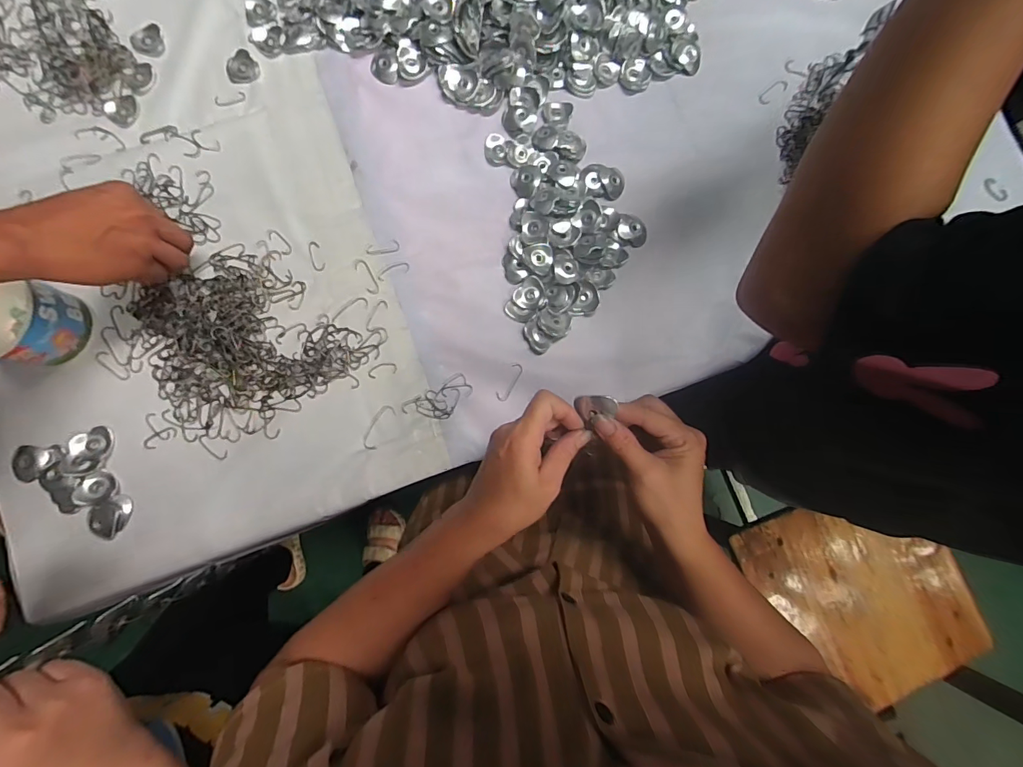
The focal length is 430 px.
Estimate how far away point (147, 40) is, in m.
0.501
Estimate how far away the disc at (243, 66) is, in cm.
50.4
